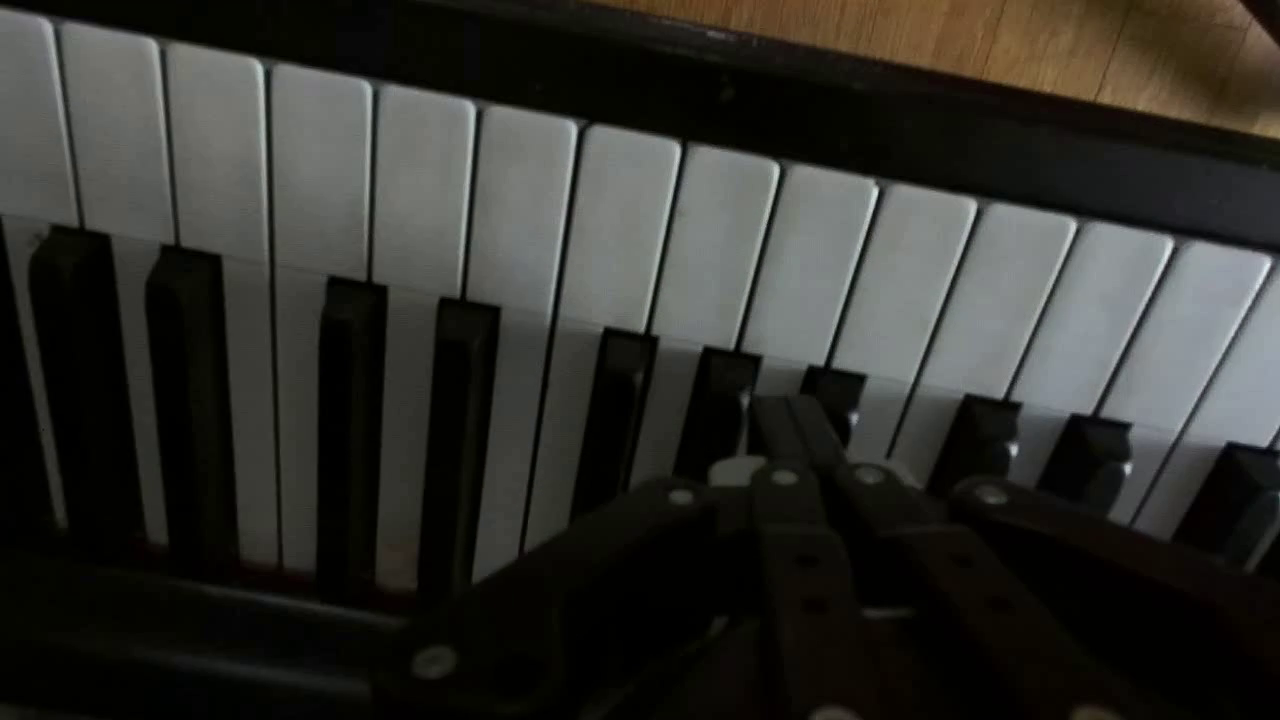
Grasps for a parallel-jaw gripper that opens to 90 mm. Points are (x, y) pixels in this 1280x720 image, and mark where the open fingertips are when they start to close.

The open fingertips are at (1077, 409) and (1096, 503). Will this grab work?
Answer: No

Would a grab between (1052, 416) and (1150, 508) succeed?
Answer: No

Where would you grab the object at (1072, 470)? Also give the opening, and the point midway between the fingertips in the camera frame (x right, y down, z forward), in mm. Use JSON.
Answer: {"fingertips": [[1058, 504], [1117, 407]], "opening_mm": 30, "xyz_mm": [115, 25, 191]}

